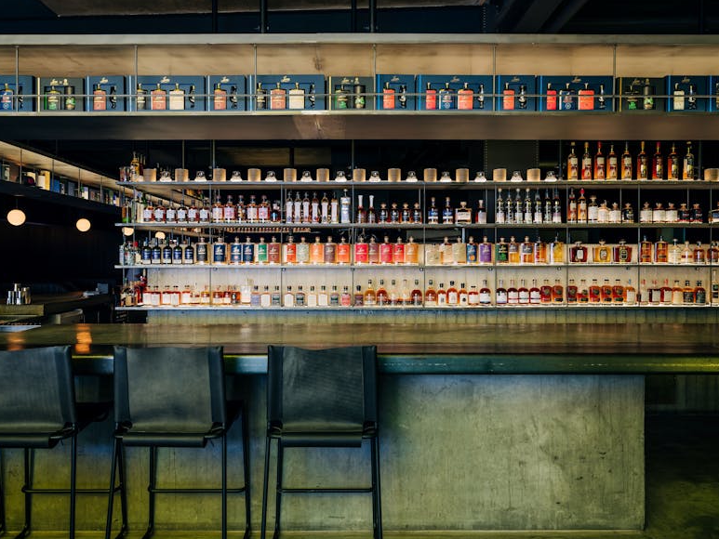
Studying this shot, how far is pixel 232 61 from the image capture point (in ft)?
12.6

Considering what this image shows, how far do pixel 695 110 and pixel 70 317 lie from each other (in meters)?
6.53

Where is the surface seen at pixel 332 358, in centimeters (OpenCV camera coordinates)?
(-10, 33, 187)

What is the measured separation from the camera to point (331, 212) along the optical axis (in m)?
4.69

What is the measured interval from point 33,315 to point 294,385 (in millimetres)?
4639

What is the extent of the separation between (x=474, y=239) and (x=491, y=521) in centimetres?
313

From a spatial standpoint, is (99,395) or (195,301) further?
(195,301)

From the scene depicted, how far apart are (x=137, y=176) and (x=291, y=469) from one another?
3.51 meters

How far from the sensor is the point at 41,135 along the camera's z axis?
418 centimetres

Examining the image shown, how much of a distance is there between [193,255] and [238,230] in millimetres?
769

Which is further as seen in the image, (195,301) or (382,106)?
(195,301)

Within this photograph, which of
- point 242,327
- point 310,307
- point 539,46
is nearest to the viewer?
point 242,327

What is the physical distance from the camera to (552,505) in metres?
2.38

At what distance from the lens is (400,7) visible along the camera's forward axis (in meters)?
5.29

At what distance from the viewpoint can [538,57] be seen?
3807 mm

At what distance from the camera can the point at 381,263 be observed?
15.2ft

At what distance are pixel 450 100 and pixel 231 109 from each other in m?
1.71

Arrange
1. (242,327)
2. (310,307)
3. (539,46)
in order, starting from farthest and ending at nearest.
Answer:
(310,307) → (539,46) → (242,327)

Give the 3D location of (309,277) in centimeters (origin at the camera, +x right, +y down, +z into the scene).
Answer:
(-50, 8, 494)

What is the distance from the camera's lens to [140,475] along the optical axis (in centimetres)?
240

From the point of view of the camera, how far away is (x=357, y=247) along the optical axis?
4.65 m

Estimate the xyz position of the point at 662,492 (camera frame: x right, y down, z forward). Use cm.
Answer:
(171, 126, 280)

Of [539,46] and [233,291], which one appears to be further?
[233,291]
